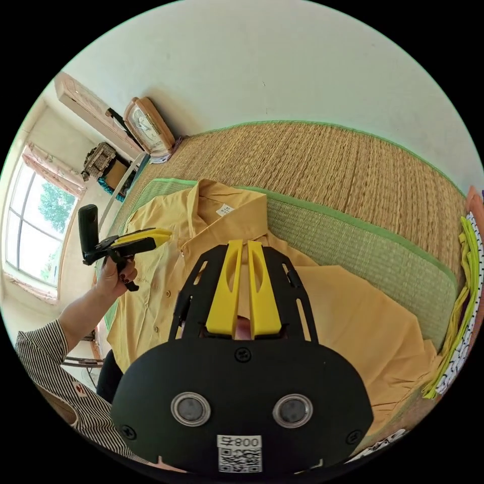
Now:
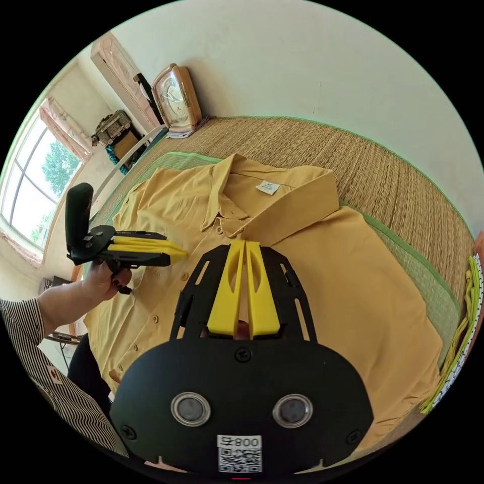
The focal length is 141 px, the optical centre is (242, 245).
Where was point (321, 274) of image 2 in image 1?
hidden
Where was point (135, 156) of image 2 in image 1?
[127, 182]
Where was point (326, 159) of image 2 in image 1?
[278, 159]
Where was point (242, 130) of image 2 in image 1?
[209, 147]
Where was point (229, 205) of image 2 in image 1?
[202, 226]
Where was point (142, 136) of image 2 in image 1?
[130, 162]
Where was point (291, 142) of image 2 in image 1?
[248, 150]
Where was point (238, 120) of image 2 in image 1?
[205, 136]
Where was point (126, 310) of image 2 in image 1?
[142, 320]
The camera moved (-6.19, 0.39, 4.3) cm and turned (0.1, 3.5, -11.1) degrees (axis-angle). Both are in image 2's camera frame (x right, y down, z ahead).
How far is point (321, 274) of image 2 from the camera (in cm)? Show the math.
Same point in image 1: hidden, so can't triangulate
Depth by eye ≈ 14.0 cm
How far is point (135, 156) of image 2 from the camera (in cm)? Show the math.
Same point in image 1: (127, 182)
Lens distortion: too large to triangulate
Depth by eye ≈ 121.4 cm
